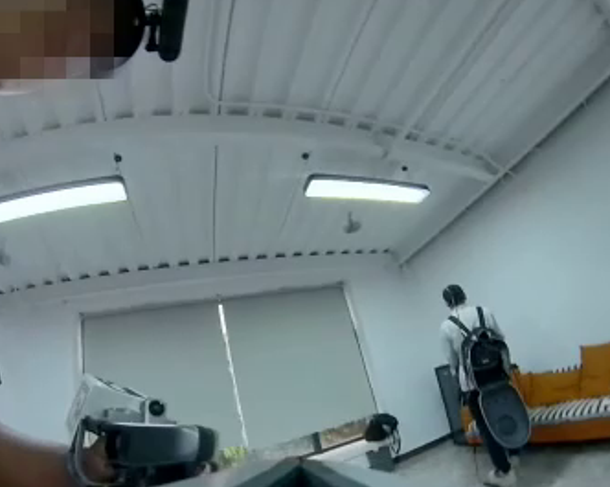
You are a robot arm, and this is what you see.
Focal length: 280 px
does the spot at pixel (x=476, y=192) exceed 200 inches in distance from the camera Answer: no
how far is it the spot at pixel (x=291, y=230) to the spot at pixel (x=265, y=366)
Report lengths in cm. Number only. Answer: 165.8
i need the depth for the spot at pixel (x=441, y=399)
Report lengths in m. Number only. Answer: 3.260
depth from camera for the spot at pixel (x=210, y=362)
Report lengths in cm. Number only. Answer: 294.9
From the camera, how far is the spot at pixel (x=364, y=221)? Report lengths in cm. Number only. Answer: 346.0
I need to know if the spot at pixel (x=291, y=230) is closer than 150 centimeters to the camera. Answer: no
